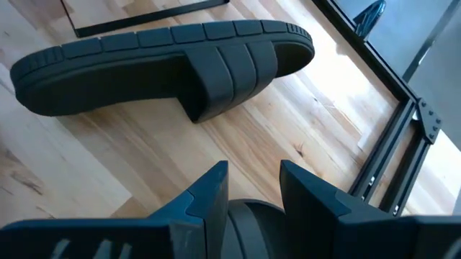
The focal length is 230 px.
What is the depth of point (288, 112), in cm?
32.4
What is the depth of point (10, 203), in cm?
19.7
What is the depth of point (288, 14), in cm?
37.3
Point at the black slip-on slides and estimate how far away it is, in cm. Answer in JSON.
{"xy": [166, 65], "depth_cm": 18.8}
